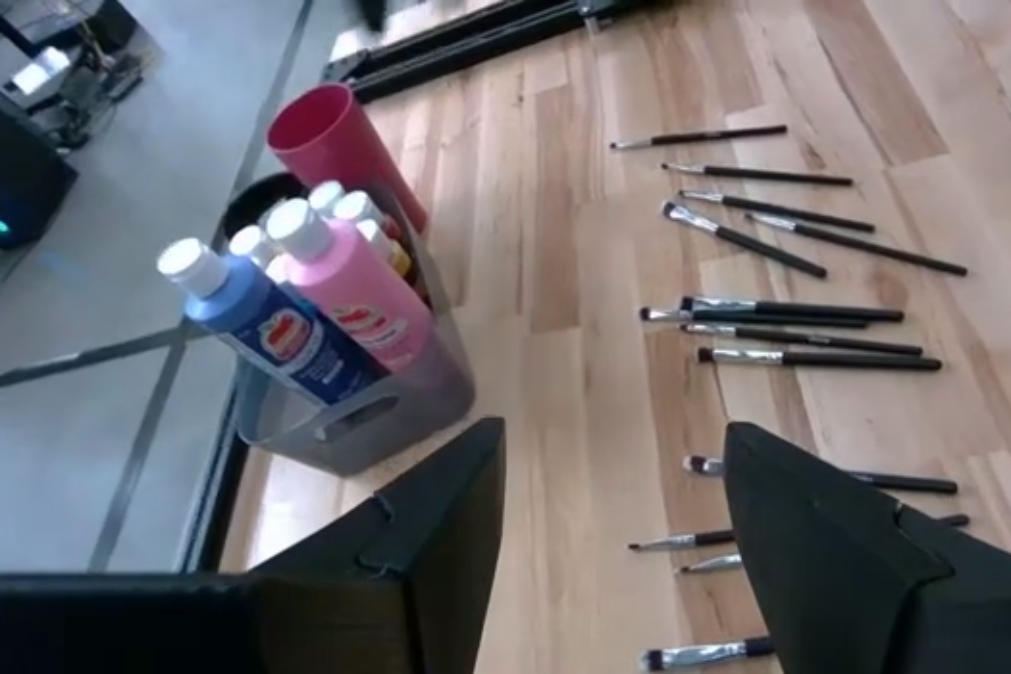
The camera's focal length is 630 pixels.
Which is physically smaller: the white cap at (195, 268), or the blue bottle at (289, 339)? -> The white cap
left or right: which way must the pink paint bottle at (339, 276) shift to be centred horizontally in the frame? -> Right
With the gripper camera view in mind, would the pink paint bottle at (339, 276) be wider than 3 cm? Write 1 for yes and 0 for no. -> 1
